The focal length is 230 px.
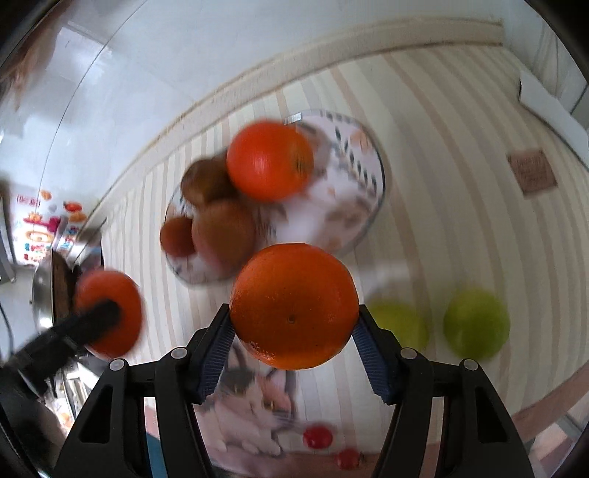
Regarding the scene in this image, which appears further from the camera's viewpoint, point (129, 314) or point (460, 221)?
point (460, 221)

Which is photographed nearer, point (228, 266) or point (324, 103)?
point (228, 266)

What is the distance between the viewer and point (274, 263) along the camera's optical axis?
3.82 inches

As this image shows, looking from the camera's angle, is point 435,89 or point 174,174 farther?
point 174,174

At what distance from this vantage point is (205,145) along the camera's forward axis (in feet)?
1.02

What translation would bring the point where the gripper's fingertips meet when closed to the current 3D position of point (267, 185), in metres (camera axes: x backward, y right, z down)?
(-0.052, -0.021, -0.090)

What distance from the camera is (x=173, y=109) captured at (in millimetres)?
271

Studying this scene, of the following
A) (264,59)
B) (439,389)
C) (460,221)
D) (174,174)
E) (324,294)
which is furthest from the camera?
(174,174)

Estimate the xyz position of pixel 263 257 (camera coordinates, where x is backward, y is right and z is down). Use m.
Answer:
(-0.103, -0.013, 0.003)

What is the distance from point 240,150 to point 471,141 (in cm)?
23.1

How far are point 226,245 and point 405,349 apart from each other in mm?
162

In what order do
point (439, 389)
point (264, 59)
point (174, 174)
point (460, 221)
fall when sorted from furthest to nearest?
point (174, 174)
point (264, 59)
point (460, 221)
point (439, 389)

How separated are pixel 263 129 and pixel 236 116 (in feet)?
0.59

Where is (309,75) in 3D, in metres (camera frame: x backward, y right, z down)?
(-0.251, 0.025, -0.246)

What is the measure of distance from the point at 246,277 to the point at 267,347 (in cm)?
3.2

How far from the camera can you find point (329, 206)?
0.683 feet

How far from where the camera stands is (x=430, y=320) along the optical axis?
164mm

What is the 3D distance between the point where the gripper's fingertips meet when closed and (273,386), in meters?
0.14

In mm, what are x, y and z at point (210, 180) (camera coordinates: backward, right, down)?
(-208, -81, -69)

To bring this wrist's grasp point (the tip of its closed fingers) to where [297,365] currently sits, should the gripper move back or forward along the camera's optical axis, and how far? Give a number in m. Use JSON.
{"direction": "back", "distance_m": 0.034}

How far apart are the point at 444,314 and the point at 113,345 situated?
243mm

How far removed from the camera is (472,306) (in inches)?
4.73

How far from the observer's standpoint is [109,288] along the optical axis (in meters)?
0.10

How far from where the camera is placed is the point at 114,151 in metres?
0.30

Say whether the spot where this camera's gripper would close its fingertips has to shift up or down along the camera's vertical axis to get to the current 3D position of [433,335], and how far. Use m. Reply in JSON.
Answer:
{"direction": "down", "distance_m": 0.038}

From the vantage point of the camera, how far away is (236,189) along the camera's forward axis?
0.22 metres
